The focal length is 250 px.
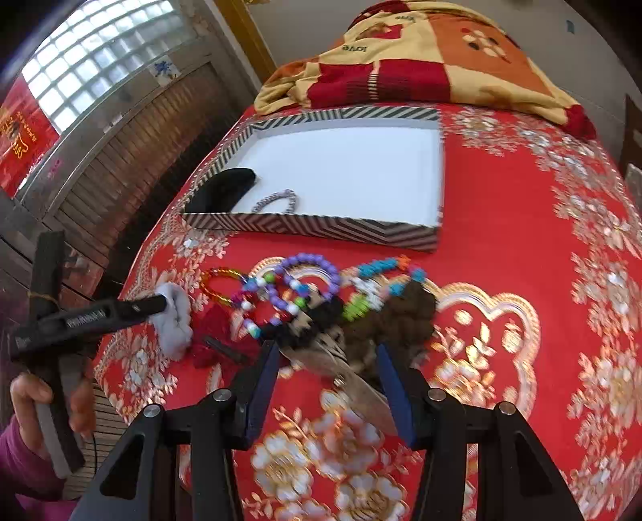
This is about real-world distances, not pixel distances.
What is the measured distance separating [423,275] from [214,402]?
171mm

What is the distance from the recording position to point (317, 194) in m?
0.277

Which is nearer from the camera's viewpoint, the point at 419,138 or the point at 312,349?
the point at 312,349

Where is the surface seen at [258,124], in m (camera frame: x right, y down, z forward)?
(-0.118, -0.291, 0.371)

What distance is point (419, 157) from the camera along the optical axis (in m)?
0.261

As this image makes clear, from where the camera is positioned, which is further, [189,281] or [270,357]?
[189,281]

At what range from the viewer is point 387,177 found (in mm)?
258

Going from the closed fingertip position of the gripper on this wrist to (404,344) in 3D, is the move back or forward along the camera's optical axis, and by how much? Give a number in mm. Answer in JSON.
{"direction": "forward", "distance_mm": 34}

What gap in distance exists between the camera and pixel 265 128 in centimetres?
37.6

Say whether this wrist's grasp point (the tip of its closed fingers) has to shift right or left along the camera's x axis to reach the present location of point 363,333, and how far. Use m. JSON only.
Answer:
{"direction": "right", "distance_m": 0.027}

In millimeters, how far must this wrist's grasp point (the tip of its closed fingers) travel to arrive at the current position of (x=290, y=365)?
80

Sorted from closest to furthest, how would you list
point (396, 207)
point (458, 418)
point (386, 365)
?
point (458, 418)
point (386, 365)
point (396, 207)

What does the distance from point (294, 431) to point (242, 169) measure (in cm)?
32.8

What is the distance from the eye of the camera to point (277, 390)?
0.191 m

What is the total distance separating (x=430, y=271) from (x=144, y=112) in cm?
66.2

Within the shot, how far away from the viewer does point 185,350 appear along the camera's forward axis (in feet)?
0.737

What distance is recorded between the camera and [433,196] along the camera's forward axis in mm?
228

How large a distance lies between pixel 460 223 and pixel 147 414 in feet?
0.864

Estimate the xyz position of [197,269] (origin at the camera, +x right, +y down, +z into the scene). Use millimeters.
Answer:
(-160, -19, 287)

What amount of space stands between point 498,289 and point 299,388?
18.5 cm

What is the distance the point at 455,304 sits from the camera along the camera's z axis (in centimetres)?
17.8

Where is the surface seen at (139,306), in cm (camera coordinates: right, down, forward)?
(-16.1, 1.9, 17.2)

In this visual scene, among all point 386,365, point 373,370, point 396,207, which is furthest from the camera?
point 396,207

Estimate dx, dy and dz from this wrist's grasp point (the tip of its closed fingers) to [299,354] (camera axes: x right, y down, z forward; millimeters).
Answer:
(-17, 13, 37)

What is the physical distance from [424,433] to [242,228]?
27.3 centimetres

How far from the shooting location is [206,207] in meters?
0.277

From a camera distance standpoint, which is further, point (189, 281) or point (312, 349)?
point (189, 281)
